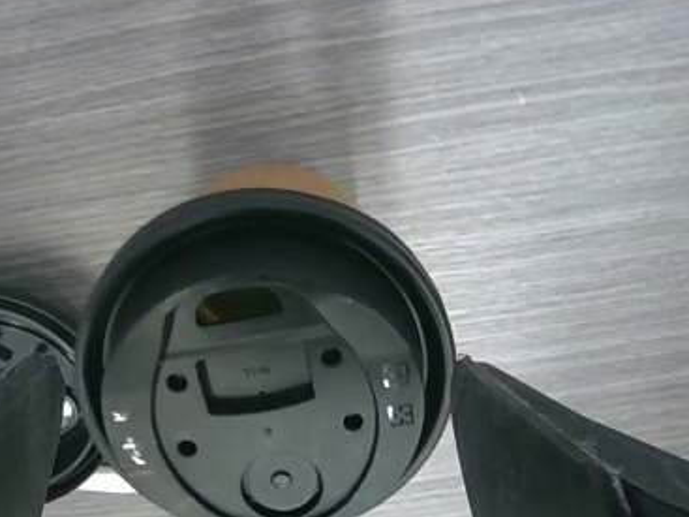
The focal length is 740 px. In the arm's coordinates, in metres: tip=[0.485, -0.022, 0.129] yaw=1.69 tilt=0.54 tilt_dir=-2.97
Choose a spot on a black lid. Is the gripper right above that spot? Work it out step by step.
Black lid: at (267, 348)
Spot straight below the gripper: (256, 361)
Gap right in the image ≈ 0.002 m
Gap up in the image ≈ 0.003 m
Image right, in the arm's axes = (cos(yaw), sin(yaw)) = (cos(1.69), sin(1.69)) = (-0.119, 0.993)
Image up, in the arm's axes = (-sin(yaw), cos(yaw)) = (-0.993, -0.119)
Move = gap right × image right + gap up × image up = 0.002 × (-0.119, 0.993) + 0.003 × (-0.993, -0.119) = (-0.003, 0.002) m
New position = tip + move = (0.485, -0.022) + (-0.003, 0.002) = (0.482, -0.020) m
Length of the move = √((-0.003)² + 0.002²) = 0.004 m
Lined up (within 0.02 m)? 0.004 < 0.02, so yes
